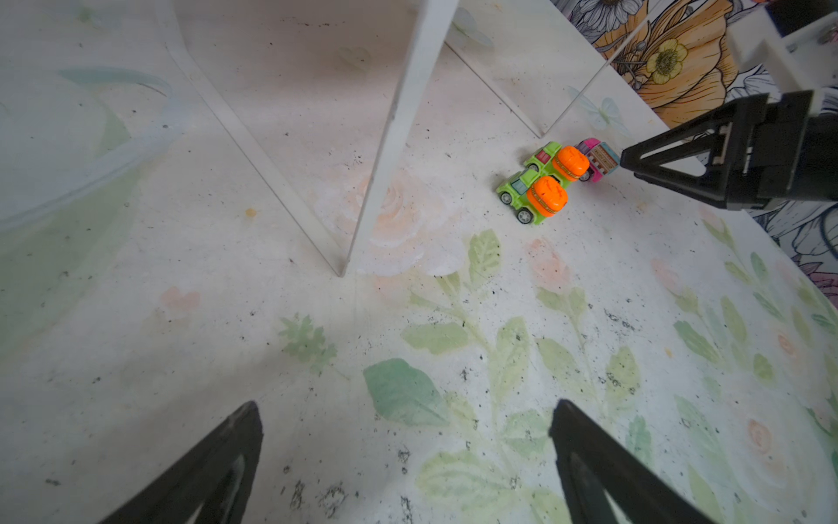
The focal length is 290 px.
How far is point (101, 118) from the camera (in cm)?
17.7
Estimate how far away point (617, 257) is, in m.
0.290
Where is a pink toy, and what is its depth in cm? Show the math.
Position in the image: (603, 159)
Endpoints: (596, 139), (600, 179)
Apparent span = √((600 − 596)² + (179 − 139)²) = 40 px
True span ≈ 4.1 cm
Distance from the camera = focal length × true span / apparent span = 290 × 4.1 / 40 = 29.7 cm
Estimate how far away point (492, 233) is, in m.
0.246
